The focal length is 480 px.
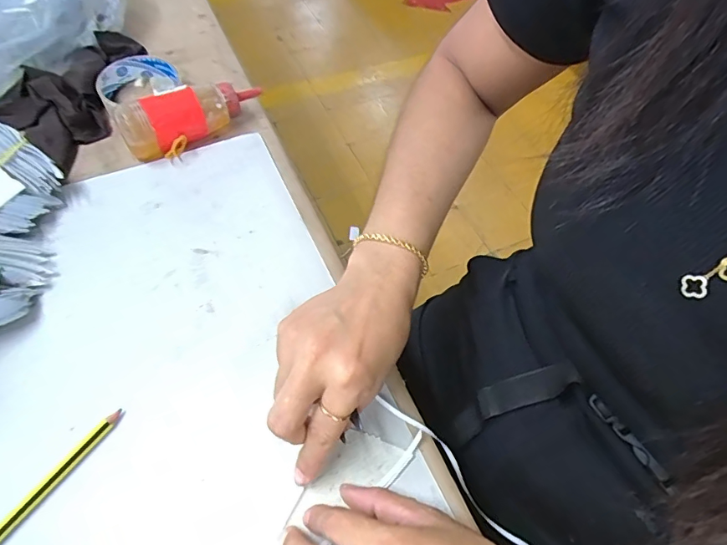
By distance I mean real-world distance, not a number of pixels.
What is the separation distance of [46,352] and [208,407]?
13.2 cm

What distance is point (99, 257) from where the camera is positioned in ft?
1.31

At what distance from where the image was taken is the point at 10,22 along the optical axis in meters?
0.47

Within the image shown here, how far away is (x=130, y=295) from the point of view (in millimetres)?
381

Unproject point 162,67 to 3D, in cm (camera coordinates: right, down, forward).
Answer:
(-21.9, -22.4, 51.9)

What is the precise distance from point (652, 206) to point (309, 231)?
28.2 cm

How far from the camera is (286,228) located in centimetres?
42.4

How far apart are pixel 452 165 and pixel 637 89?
0.18m

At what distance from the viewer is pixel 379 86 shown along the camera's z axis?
5.862ft

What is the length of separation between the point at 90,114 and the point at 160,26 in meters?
0.20

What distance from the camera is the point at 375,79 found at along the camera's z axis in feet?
6.04

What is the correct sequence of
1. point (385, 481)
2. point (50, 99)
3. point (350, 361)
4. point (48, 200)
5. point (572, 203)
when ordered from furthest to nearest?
point (50, 99) > point (48, 200) > point (385, 481) > point (350, 361) > point (572, 203)

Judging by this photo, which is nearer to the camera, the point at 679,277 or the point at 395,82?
the point at 679,277

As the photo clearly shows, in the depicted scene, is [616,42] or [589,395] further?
[589,395]

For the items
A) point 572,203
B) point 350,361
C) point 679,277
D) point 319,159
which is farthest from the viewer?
point 319,159

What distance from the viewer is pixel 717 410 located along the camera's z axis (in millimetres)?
180

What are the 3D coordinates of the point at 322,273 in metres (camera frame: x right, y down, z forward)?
(-0.034, 0.001, 0.398)

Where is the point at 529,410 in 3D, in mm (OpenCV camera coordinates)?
(117, 98, 335)

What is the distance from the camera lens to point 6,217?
386mm

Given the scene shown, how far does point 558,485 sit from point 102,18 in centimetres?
64.4

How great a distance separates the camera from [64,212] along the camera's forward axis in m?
0.42

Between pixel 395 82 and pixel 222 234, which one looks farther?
pixel 395 82

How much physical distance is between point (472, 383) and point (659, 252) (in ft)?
0.68
